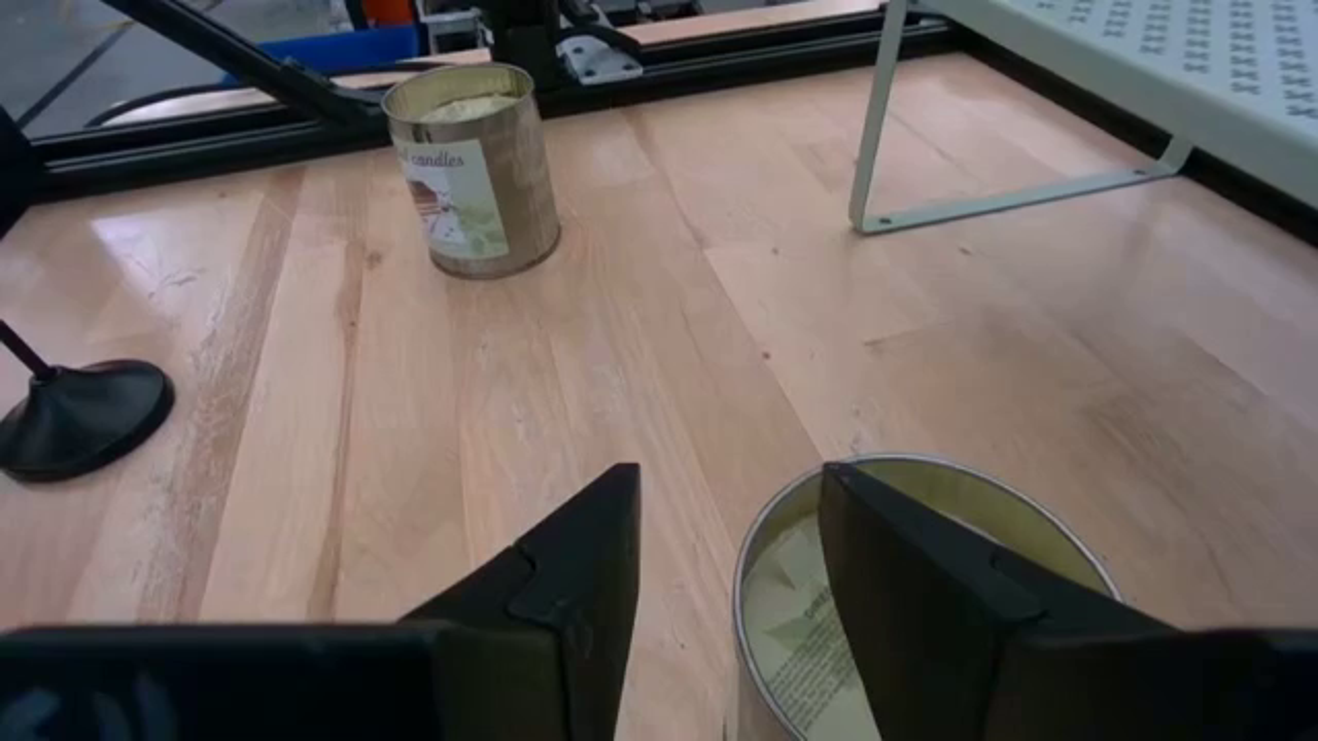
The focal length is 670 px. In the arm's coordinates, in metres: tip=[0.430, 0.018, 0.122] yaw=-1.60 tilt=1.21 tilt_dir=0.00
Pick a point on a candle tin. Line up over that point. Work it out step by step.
Candle tin: at (800, 618)
Spot straight below the gripper: (731, 591)
Gap right in the image ≈ 0.015 m
Gap up in the image ≈ 0.004 m
Image right, in the arm's axes = (cos(yaw), sin(yaw)) = (cos(-1.60), sin(-1.60)) = (-0.029, -1.000)
Image up, in the arm's axes = (-sin(yaw), cos(yaw)) = (1.000, -0.029)
Move = gap right * image right + gap up * image up = 0.015 * (-0.029, -1.000) + 0.004 * (1.000, -0.029) = (0.004, -0.015) m
Goal = tip + move = (0.430, 0.018) + (0.004, -0.015) = (0.434, 0.003) m
Length of the move = sqrt(0.004^2 + (-0.015)^2) = 0.016 m
Lined up already (within 0.02 m)? 0.016 < 0.02, so yes
